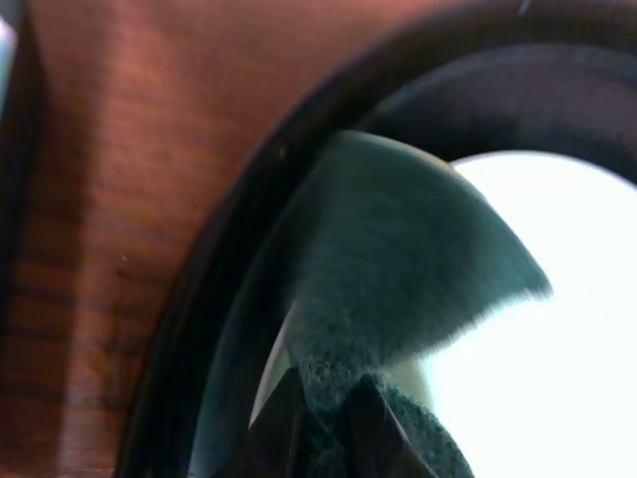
Q1. From the camera, how far is the spot at <116, 299>?
A1. 11.6 cm

Q2. how far is the spot at <106, 209> from the spot at <117, 201> in real life
A2. 0.4 cm

Q3. How far off is the spot at <109, 173> from the spot at <13, 157>?
A3. 2.3 cm

Q4. From this vantage point, how far off is the spot at <7, 360>?
A4. 10.7 cm

Q5. Give the depth of the spot at <106, 209> relative to the camera.
A5. 11.9 cm

